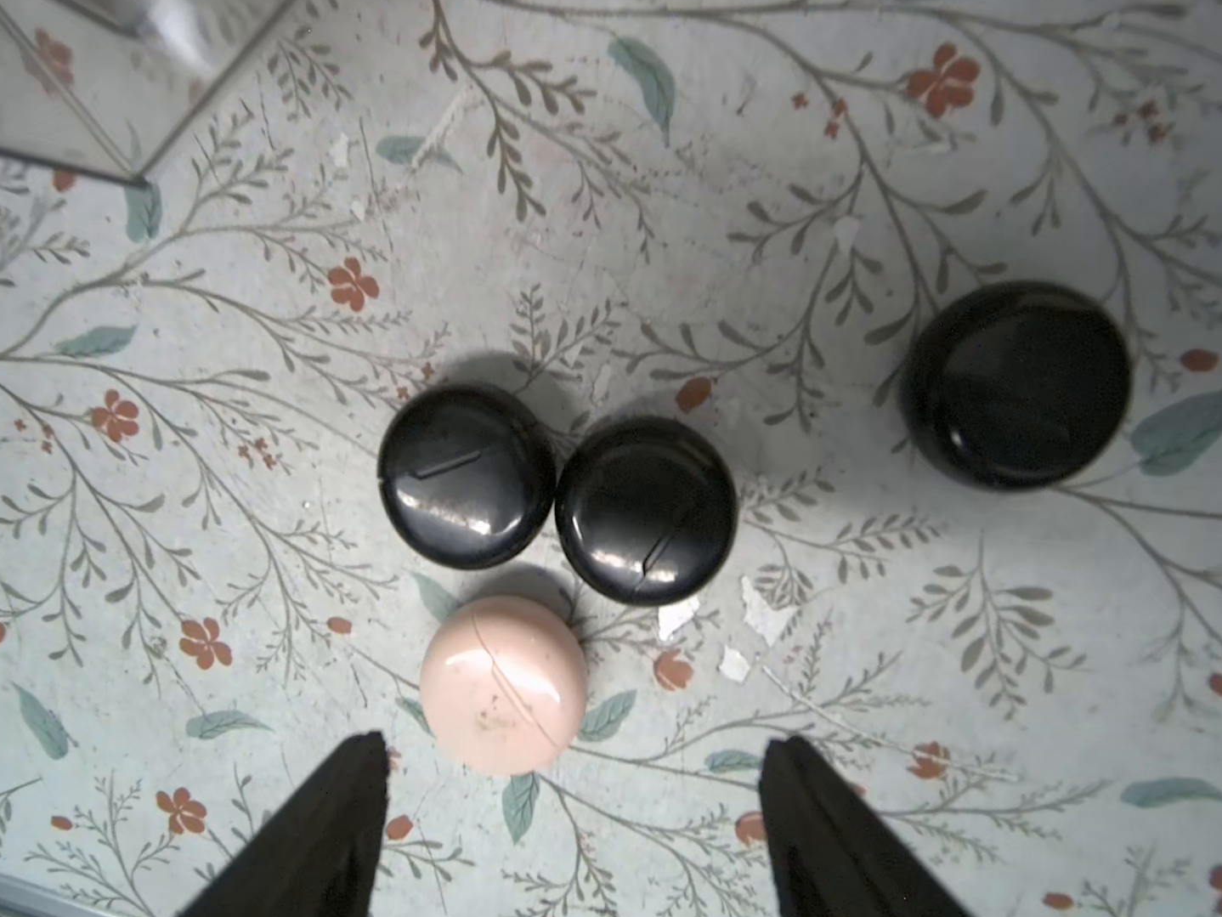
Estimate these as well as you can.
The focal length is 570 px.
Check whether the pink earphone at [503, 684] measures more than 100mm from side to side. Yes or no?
no
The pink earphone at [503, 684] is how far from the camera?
160mm
